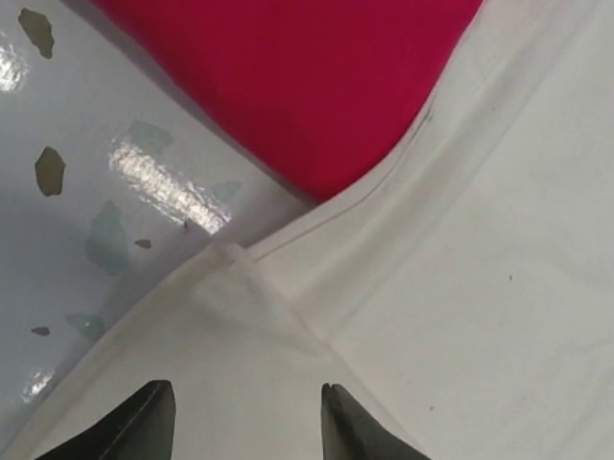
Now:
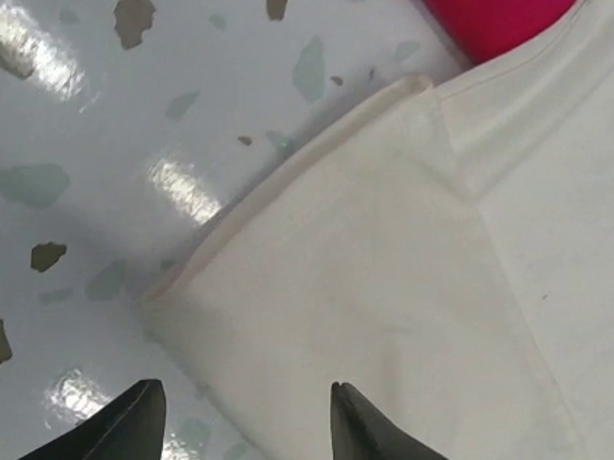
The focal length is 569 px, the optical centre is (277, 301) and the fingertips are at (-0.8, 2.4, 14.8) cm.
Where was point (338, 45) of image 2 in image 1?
[137, 206]
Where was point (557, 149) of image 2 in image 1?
[424, 262]
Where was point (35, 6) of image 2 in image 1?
out of view
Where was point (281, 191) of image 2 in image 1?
[97, 375]
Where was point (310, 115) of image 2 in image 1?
[116, 289]
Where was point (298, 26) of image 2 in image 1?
[83, 196]
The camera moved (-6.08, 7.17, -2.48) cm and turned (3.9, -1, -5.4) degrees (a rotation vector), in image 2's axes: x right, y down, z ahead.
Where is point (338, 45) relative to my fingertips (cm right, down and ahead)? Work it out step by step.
Match in image 1: (137, 206)
Lens distortion: small
With the camera's turn undone = (137, 206) rotated by (-3.9, 1, 5.4) degrees = (156, 234)
Shift in y = 234 - 45 = 189 px
Pixels from centre = 234 - 301 = -67 px
Depth = (focal length * move down - pixels from centre * move ahead) / shift = (569 * 7.17 - (-67) * (-2.48)) / 189 = (4079.73 - 166.16) / 189 = 3913.57 / 189 = 20.7 cm
Right of the camera = (x - centre x) * depth / focal length = (338 - 277) * 20.7 / 569 = 2.2 cm
Down from the camera = (y - centre y) * depth / focal length = (45 - 301) * 20.7 / 569 = -9.3 cm
Offset = (right, down, depth) - fingertips = (2.2, -9.3, 20.7) - (-0.8, 2.4, 14.8) = (3.0, -11.7, 5.9) cm
Between the fingers? no
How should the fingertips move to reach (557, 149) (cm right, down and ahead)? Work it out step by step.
Match in image 1: (424, 262)
Lens distortion: small
With the camera's turn undone = (424, 262) rotated by (-3.9, 1, 5.4) degrees = (436, 315)
Shift in y = 315 - 149 = 166 px
Pixels from centre = 315 - 301 = 14 px
Depth = (focal length * move down - pixels from centre * move ahead) / shift = (569 * 7.17 - 14 * (-2.48)) / 166 = (4079.73 - (-34.72)) / 166 = 4114.45 / 166 = 24.8 cm
Right of the camera: about 12.4 cm
Down from the camera: about -6.7 cm
Offset = (right, down, depth) - fingertips = (12.4, -6.7, 24.8) - (-0.8, 2.4, 14.8) = (13.2, -9.1, 10.0) cm
Between the fingers? no
